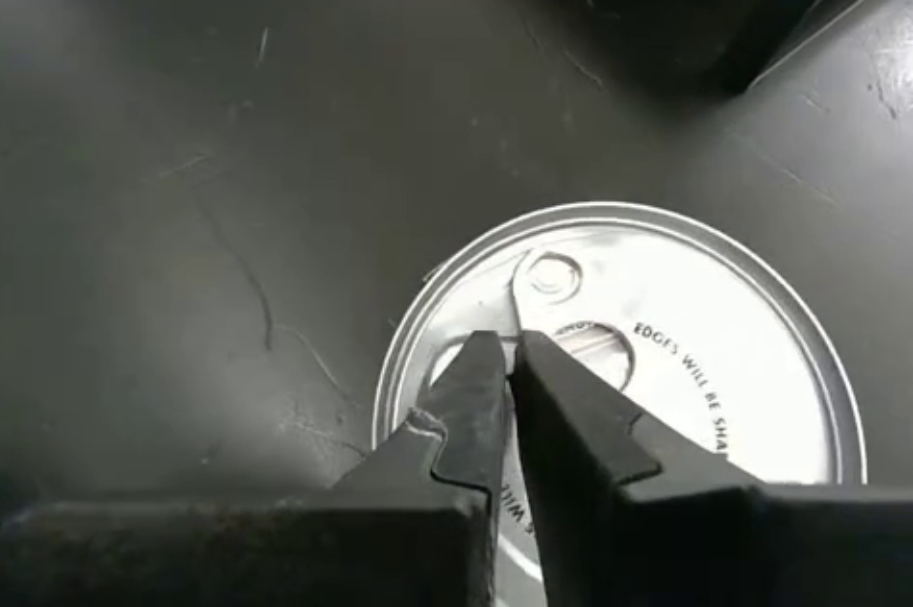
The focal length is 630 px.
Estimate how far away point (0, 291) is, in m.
0.148
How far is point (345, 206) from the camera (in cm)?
15.5
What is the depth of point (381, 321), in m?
0.146
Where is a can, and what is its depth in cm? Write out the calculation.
Pixel: (658, 300)
Endpoints: (404, 315), (835, 355)
Size in pixels = √((835 - 404)² + (355 - 315)²) = 433 px
Physical size ≈ 9.2 cm
Distance from the camera = focal length × physical size / size in pixels = 630 × 9.2 / 433 = 13.4 cm
